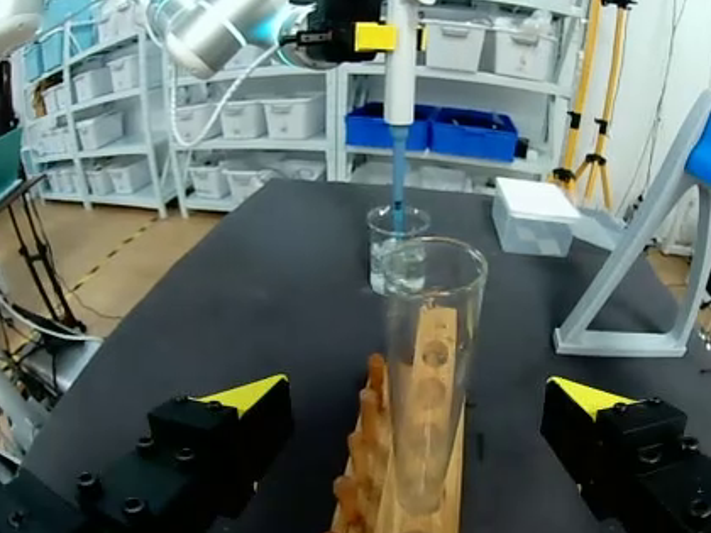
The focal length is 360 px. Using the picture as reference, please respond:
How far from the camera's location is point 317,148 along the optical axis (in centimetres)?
184.5

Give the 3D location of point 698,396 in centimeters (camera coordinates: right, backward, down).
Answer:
(32.7, -21.0, 13.7)

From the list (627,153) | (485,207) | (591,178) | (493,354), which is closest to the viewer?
(493,354)

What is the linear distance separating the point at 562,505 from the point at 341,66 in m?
1.825

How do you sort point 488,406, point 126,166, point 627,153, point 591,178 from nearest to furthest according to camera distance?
point 488,406 < point 591,178 < point 627,153 < point 126,166

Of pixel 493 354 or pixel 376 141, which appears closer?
pixel 493 354

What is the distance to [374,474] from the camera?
0.669 ft

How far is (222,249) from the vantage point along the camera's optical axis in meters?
0.484

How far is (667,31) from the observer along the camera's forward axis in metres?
1.231

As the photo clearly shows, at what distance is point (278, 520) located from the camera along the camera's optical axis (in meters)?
0.192

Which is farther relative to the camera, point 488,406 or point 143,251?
point 143,251

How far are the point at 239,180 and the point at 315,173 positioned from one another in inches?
18.91

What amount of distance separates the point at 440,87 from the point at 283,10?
6.069 ft

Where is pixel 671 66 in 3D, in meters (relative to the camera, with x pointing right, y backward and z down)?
(1.994, -1.362, -1.339)

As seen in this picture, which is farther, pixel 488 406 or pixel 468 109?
pixel 468 109

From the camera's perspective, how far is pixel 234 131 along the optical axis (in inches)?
76.01

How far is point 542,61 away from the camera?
1261mm

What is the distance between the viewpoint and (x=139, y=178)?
253.8cm

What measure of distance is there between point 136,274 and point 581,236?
6.881 feet

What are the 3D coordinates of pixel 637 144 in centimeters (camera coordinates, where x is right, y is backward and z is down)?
(184.1, -172.9, -82.5)

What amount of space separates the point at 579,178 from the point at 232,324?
216.4 cm

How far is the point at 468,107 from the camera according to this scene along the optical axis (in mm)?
2000

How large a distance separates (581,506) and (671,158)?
0.894 feet
